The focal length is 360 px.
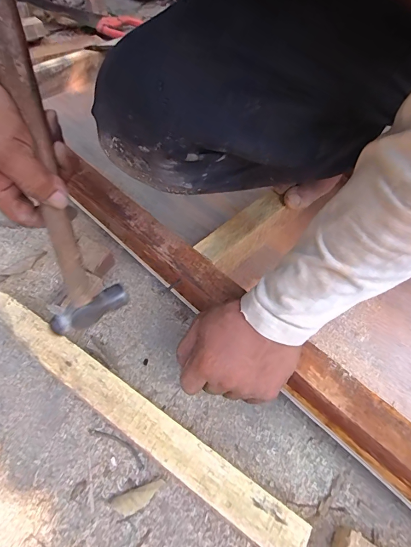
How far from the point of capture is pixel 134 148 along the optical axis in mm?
226

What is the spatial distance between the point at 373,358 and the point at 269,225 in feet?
0.678

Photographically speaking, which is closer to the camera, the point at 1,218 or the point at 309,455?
the point at 309,455

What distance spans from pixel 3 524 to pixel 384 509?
14.98 inches

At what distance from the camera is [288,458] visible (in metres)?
0.419

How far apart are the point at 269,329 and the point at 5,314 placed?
318mm

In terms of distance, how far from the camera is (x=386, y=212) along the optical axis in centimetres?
22.9

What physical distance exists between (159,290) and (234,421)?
0.205 m

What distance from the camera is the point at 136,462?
413mm

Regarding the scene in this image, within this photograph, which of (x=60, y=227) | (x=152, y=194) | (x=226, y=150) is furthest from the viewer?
(x=152, y=194)

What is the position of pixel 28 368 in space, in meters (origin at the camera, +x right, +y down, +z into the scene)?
(-0.222, 0.116, 0.467)

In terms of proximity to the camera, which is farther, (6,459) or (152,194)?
(152,194)

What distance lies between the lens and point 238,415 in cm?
44.4

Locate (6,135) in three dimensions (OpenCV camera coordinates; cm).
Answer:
(-15.1, -10.6, 25.9)

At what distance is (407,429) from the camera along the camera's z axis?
0.336 meters

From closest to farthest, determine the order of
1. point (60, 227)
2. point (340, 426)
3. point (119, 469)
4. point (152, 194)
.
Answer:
point (60, 227), point (340, 426), point (119, 469), point (152, 194)

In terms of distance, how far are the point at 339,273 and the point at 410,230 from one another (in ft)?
0.215

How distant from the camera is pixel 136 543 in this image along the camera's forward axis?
0.376 m

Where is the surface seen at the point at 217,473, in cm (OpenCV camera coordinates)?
(1.1, 18.3, 35.6)

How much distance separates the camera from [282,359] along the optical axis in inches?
13.63

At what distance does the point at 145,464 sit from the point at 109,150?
0.336m

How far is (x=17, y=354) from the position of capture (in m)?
0.479
